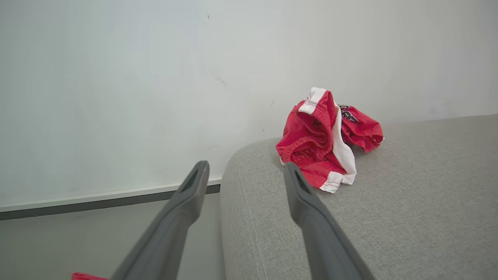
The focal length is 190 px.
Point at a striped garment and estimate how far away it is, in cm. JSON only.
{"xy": [323, 144], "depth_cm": 29.1}
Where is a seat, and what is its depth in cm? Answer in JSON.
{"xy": [389, 225], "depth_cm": 20.5}
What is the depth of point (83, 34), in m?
0.447
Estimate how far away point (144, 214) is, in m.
0.693
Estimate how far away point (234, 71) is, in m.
0.558
